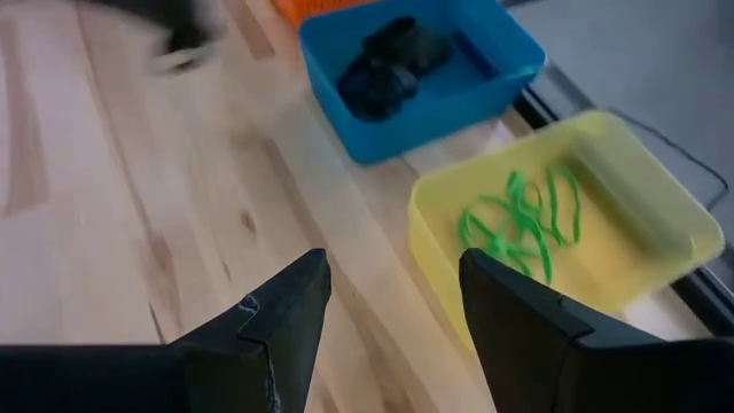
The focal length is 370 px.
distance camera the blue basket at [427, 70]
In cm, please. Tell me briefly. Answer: The blue basket at [427, 70] lies at roughly 37.4 centimeters from the camera.
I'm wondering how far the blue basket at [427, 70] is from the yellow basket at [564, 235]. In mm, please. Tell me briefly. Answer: The distance from the yellow basket at [564, 235] to the blue basket at [427, 70] is 202 millimeters.
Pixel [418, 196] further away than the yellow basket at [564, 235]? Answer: no
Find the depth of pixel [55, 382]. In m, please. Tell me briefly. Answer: Pixel [55, 382] lies at roughly 0.034 meters from the camera.
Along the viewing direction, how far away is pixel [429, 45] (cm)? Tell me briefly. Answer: Looking through the camera, pixel [429, 45] is about 36.3 centimeters away.
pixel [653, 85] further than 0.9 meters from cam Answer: yes
